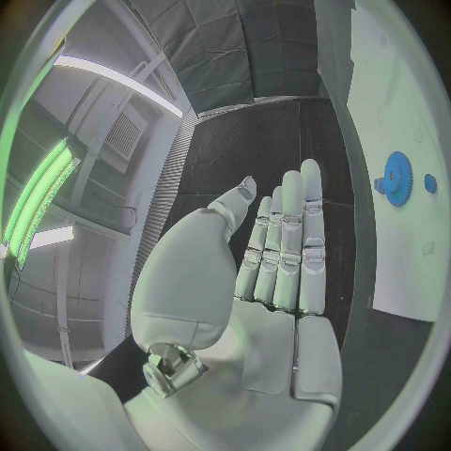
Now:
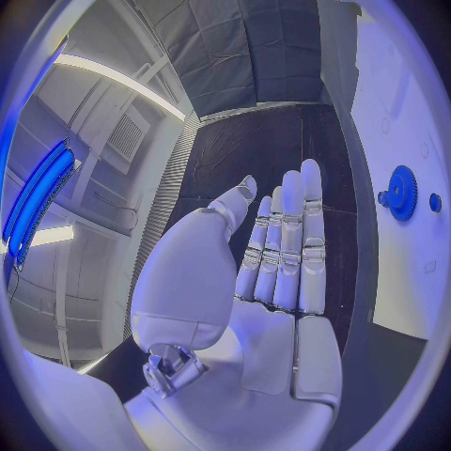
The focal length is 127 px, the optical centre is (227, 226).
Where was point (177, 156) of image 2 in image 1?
[175, 153]
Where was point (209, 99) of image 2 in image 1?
[206, 95]
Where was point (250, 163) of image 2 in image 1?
[248, 157]
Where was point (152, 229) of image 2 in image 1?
[152, 227]
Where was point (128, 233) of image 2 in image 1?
[127, 232]
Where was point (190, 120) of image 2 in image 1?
[187, 116]
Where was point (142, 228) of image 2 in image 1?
[141, 226]
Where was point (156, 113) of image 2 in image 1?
[153, 110]
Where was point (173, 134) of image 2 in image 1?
[171, 132]
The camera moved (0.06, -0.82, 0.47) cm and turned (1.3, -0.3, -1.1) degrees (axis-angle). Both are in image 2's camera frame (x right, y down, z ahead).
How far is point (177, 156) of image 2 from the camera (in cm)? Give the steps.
Match in image 1: (175, 153)
Lens distortion: too large to triangulate
Estimated depth ≈ 136.6 cm
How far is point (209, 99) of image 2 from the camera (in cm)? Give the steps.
Match in image 1: (206, 95)
Lens distortion: too large to triangulate
Estimated depth ≈ 99.4 cm
